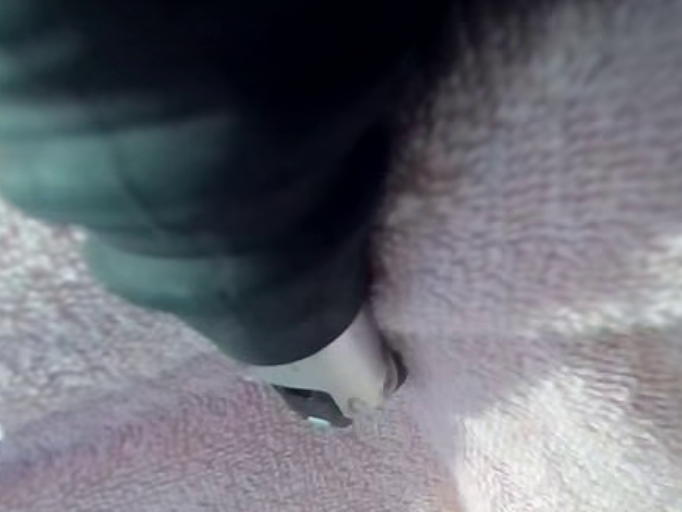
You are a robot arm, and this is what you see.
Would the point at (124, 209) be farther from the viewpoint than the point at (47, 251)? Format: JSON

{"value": false}

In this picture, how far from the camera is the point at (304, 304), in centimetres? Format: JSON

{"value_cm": 9}

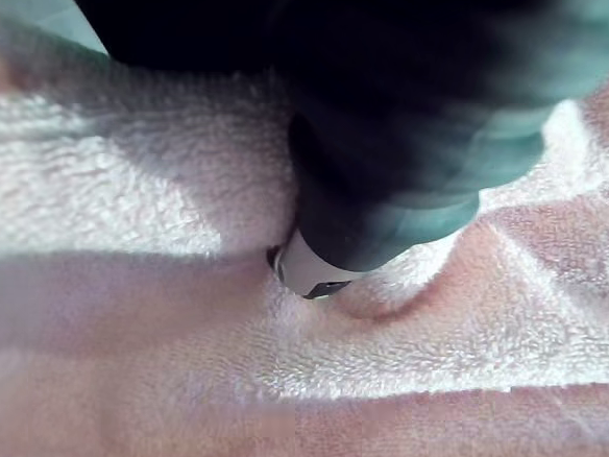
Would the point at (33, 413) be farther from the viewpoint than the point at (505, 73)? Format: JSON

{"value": true}

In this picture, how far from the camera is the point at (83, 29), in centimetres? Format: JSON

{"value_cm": 11}

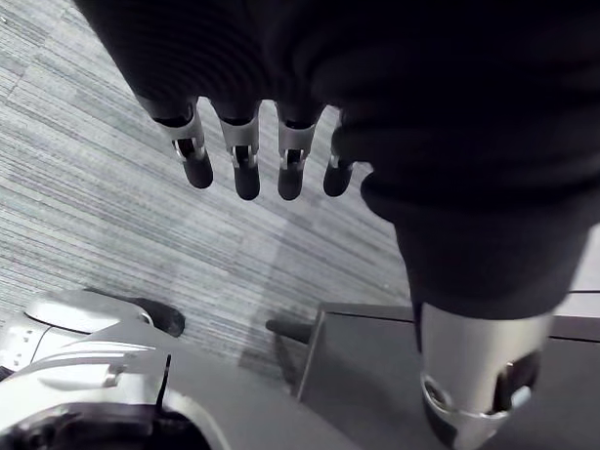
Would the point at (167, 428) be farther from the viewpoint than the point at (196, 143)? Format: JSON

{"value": false}

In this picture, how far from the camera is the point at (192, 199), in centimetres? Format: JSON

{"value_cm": 59}

